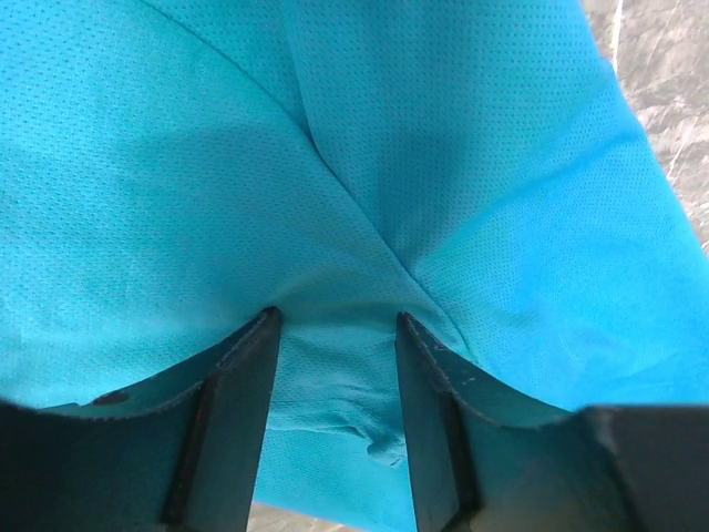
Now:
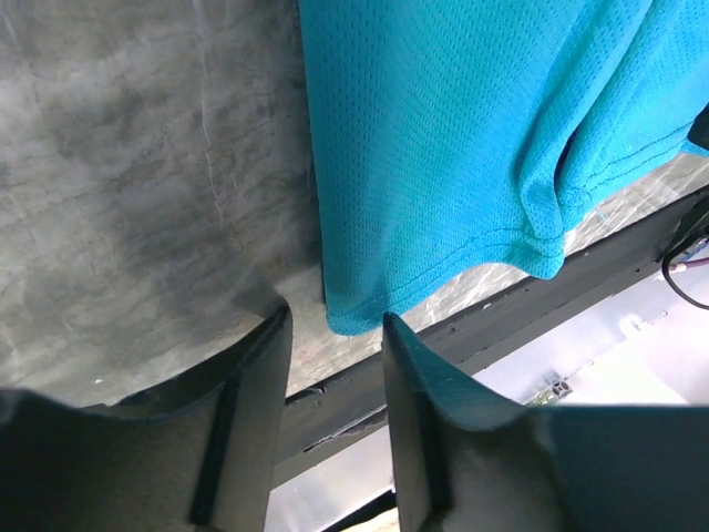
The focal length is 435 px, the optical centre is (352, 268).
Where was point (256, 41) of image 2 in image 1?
out of view
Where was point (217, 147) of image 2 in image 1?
out of view
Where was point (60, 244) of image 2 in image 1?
out of view
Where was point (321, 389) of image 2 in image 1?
out of view
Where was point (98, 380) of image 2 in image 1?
out of view
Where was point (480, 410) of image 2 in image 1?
on the gripper
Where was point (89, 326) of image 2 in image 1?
out of view
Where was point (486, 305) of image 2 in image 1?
out of view
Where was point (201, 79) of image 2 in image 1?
out of view
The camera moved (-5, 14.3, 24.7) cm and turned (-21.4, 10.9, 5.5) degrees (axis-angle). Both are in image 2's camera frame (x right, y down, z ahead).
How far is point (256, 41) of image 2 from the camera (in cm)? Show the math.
Same point in image 1: out of view, so can't triangulate
Depth by eye ≈ 7.7 cm
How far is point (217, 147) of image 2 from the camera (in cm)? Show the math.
Same point in image 1: out of view, so can't triangulate
Depth by eye ≈ 9.0 cm
